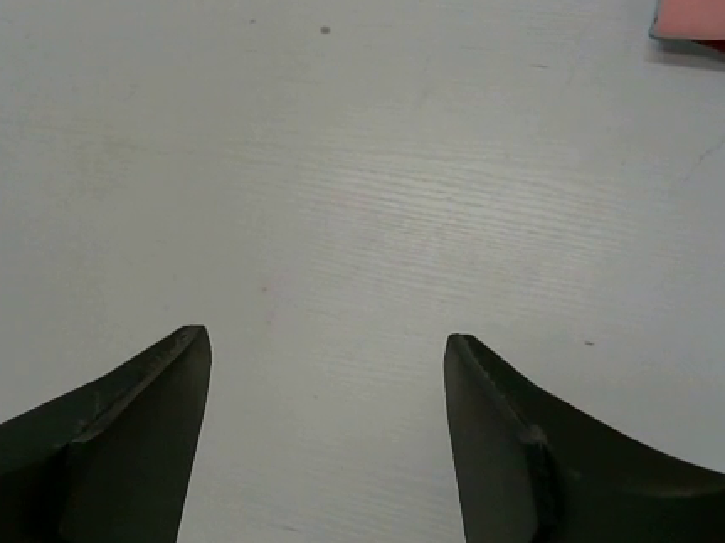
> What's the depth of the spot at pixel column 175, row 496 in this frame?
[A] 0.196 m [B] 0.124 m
[B]
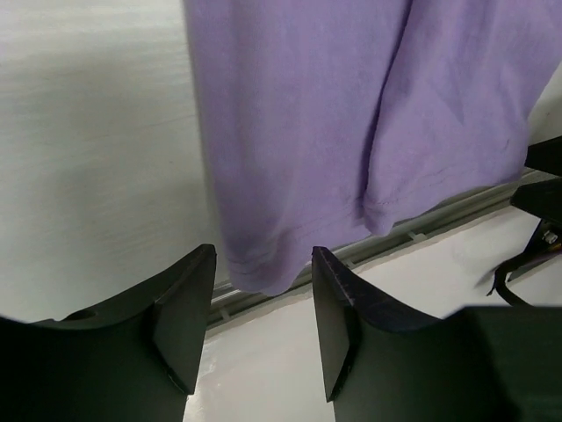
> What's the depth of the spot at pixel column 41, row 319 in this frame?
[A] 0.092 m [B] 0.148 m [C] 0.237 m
[B]
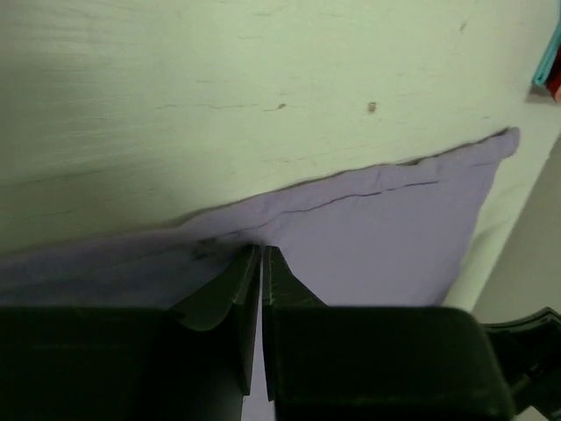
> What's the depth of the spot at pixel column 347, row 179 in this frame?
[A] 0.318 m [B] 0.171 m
[B]
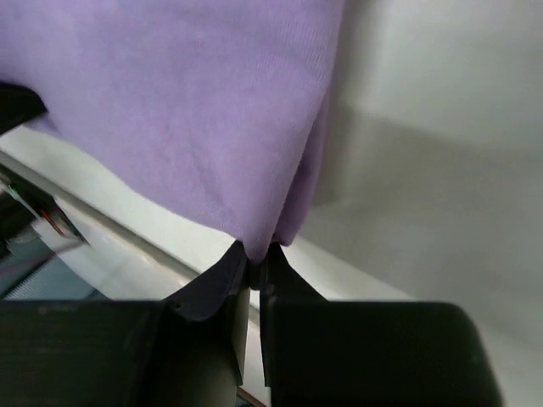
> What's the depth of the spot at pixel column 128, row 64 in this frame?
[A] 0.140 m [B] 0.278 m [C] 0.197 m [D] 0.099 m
[A]
